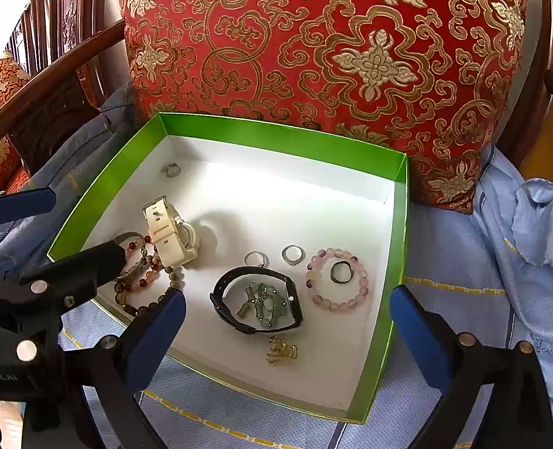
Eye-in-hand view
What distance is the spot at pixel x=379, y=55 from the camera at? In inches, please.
5.1 in
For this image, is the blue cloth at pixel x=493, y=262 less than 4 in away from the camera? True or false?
false
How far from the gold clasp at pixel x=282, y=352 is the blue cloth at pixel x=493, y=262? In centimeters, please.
22.7 cm
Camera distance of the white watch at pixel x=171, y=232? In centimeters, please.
17.6 cm
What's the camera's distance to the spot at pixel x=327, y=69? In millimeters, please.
155 mm
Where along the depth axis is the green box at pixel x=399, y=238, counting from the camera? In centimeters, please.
15.2 cm
